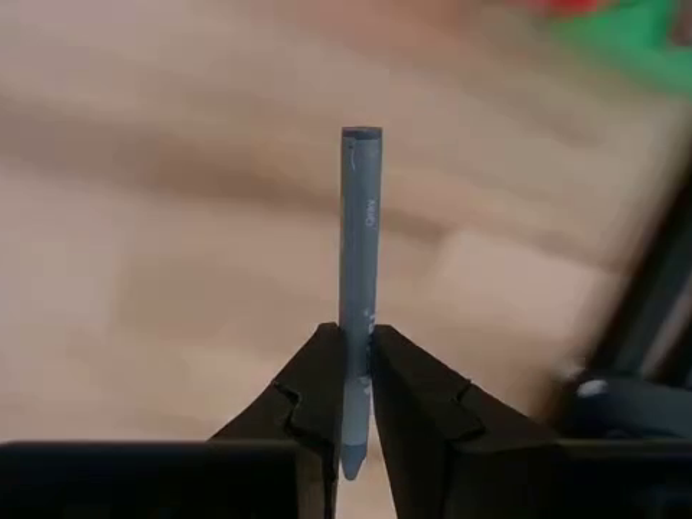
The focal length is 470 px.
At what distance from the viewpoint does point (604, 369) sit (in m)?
0.278

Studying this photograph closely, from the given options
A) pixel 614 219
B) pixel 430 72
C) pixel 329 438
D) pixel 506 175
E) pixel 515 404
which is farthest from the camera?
pixel 515 404

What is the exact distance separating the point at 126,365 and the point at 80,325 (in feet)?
0.098

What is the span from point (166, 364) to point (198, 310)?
3.3 centimetres

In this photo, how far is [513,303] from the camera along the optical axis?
267 mm

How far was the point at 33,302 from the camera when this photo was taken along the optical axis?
206 millimetres

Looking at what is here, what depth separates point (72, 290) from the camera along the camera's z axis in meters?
0.209

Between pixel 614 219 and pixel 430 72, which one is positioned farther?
pixel 614 219

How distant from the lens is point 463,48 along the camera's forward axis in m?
0.218

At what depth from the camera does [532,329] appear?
0.903ft

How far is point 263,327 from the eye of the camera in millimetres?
237

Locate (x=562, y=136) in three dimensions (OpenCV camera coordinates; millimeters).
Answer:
(110, -62, 243)

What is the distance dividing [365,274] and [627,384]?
240 mm

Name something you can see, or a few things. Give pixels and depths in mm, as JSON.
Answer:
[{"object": "grey-green crayon", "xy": [361, 247], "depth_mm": 94}]

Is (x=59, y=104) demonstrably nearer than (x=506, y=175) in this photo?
Yes

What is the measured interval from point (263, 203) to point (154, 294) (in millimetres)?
68

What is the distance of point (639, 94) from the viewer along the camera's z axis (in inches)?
9.69

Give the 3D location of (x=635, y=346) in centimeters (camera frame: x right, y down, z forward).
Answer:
(16.6, 5.0, 27.8)
